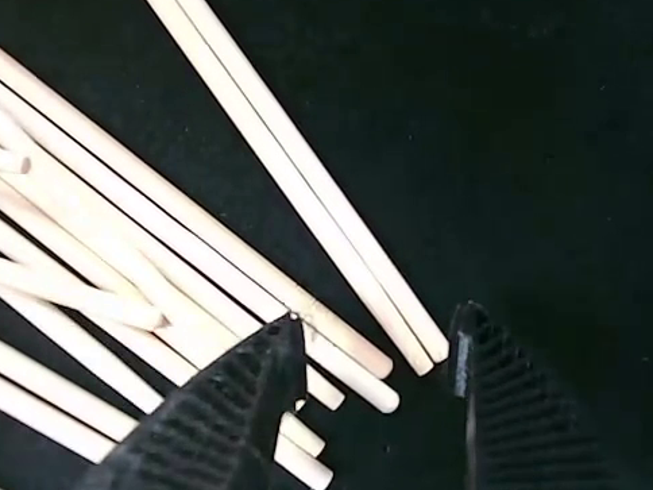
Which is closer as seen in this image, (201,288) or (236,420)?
(236,420)

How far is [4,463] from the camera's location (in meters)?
0.15

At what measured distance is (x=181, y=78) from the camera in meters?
0.15

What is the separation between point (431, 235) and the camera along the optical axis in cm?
15.1

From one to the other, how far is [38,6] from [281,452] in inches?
4.83

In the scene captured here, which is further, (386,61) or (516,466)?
(386,61)

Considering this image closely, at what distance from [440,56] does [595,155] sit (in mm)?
47

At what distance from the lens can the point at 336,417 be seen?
0.15 meters

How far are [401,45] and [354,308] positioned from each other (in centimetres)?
6.7

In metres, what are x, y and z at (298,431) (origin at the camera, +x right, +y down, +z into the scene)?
(-0.007, 0.045, 0.148)

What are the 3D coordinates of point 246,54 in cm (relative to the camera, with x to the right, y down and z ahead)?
(-2.0, -4.7, 15.3)

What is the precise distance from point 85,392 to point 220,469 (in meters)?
0.07

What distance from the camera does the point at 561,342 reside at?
151 millimetres

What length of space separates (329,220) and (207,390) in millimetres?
57

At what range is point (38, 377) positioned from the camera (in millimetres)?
147

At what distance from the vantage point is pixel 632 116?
15.3 centimetres

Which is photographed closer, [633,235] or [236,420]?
[236,420]

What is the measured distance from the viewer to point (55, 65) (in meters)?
0.15

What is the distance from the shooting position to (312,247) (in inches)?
5.94

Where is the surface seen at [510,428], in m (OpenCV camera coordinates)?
(0.029, 0.029, 0.096)

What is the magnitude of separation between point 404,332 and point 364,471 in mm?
35
